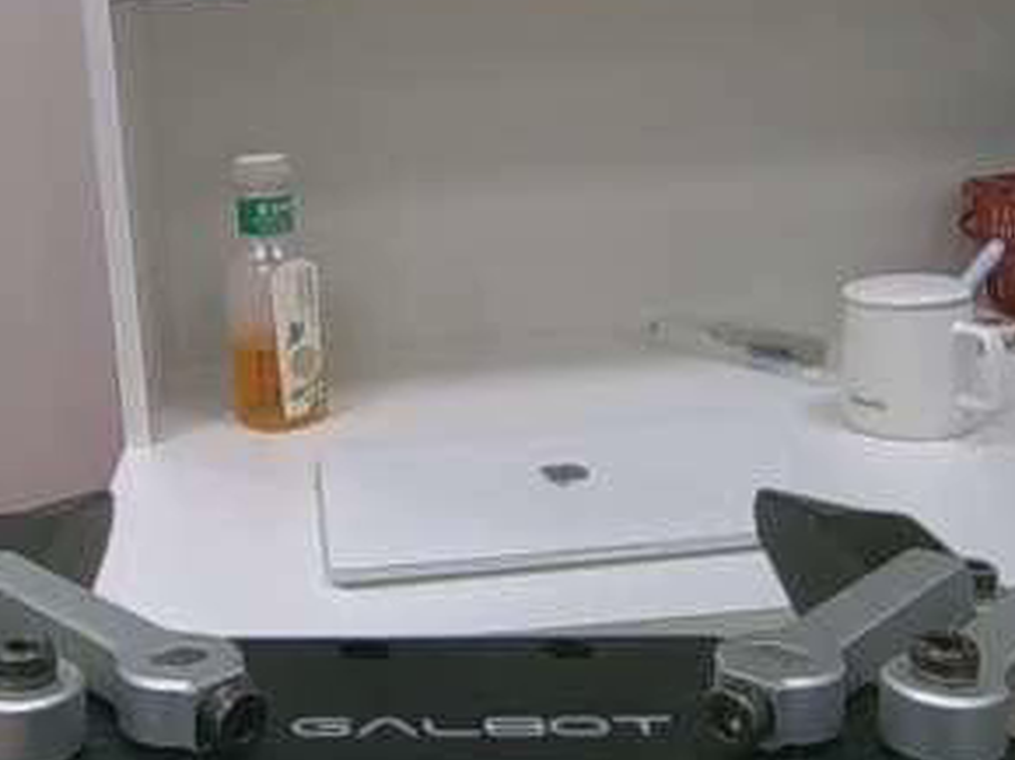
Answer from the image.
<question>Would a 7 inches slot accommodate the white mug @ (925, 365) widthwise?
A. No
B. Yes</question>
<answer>B.</answer>
